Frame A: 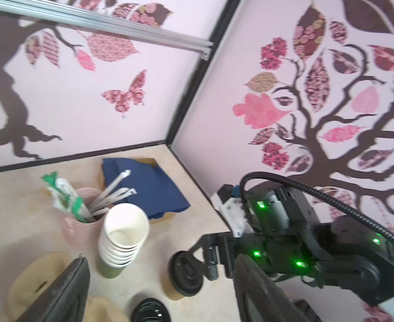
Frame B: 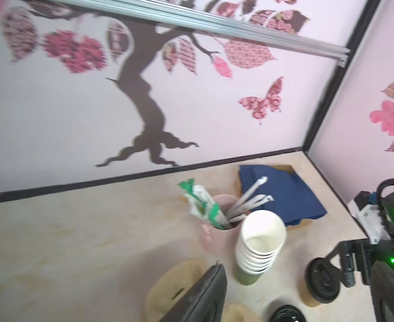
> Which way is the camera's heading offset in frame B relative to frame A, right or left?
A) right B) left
B) left
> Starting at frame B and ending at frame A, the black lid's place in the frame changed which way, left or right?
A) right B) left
B) left
